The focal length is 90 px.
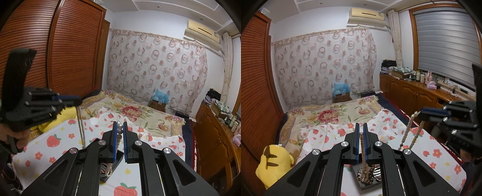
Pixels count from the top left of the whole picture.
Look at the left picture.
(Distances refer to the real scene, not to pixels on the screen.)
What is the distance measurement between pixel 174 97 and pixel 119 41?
69.16 inches

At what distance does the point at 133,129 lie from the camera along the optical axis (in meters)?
0.851

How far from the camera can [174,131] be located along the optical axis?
2.981 feet

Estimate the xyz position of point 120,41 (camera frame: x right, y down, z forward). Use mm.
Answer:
(18, -1405, 1843)

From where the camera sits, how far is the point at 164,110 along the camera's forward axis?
5.953ft

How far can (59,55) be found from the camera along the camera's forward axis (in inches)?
27.70

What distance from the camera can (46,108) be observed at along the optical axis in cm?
10.1

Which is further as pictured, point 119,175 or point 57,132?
point 57,132

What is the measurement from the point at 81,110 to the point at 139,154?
3.205 ft

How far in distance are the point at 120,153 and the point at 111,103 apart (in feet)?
3.317

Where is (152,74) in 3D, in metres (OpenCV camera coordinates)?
(0.691, -0.588, 1.831)

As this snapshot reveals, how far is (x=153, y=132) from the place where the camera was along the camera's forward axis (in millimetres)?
874

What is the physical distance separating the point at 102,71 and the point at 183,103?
2.038 metres

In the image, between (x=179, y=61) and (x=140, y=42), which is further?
(x=140, y=42)

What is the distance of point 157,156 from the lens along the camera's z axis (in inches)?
2.60

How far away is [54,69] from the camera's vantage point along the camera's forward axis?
2.342ft

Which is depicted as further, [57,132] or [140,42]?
[140,42]
